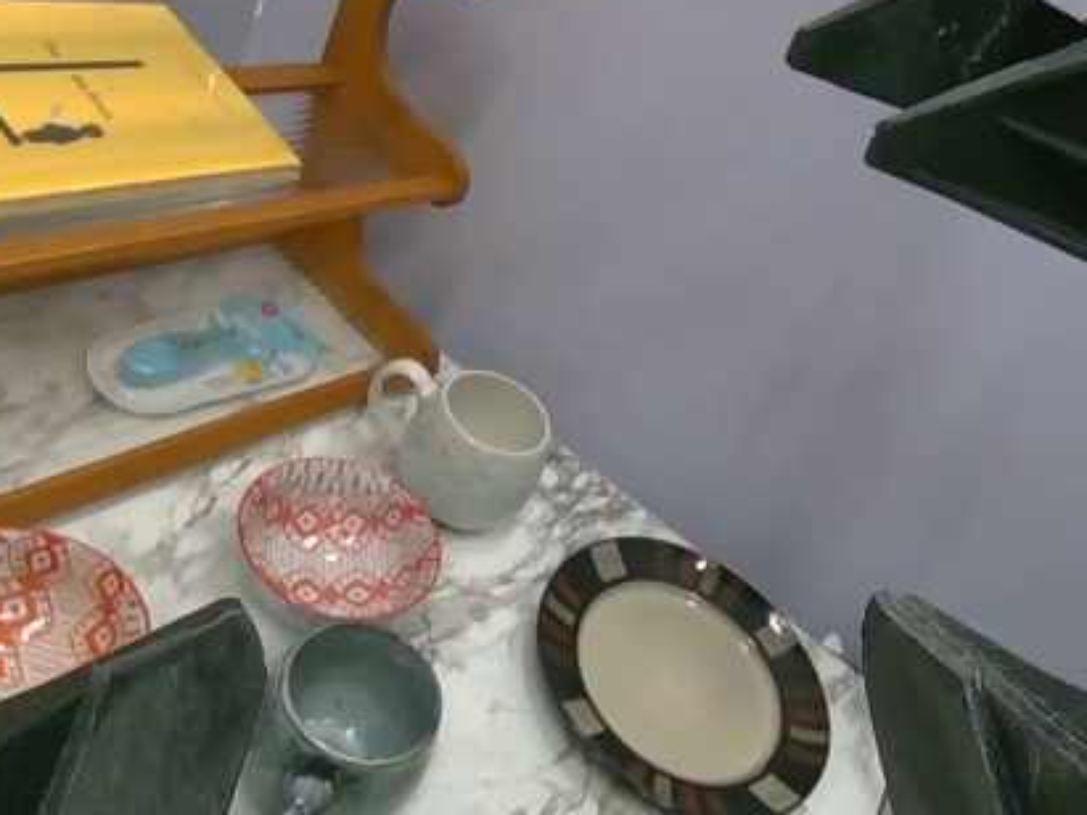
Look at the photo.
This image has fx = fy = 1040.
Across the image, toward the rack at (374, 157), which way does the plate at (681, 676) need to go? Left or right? left
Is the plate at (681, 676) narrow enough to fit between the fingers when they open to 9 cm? nope
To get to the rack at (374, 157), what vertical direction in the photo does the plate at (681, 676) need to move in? up
